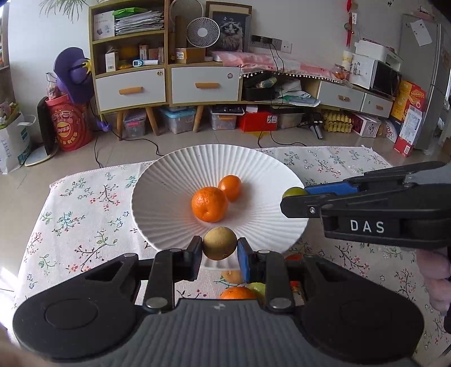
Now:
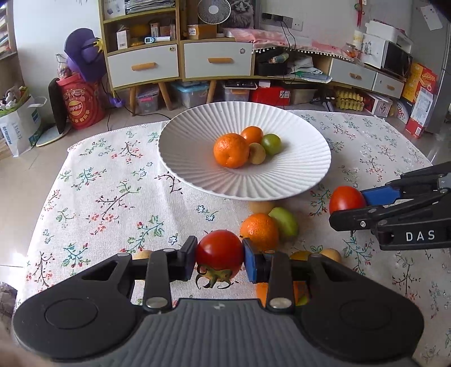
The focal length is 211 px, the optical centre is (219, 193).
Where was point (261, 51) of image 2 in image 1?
[249, 75]
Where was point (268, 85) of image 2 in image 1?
[255, 110]
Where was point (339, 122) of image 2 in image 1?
[324, 157]
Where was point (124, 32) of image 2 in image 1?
[113, 53]
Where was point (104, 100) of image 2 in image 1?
[92, 123]
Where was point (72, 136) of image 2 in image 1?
[59, 158]
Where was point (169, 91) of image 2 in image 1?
[157, 116]
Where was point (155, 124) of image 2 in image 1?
[134, 165]
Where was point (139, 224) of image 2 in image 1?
hidden
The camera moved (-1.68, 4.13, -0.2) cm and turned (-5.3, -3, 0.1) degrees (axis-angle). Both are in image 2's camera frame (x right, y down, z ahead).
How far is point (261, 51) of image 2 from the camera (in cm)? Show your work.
Match in image 1: (249, 75)
Lens distortion: too large to triangulate
Depth by eye ≈ 91.0 cm
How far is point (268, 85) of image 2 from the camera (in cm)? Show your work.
Match in image 1: (255, 110)
Lens distortion: too large to triangulate
Depth by eye ≈ 108.3 cm
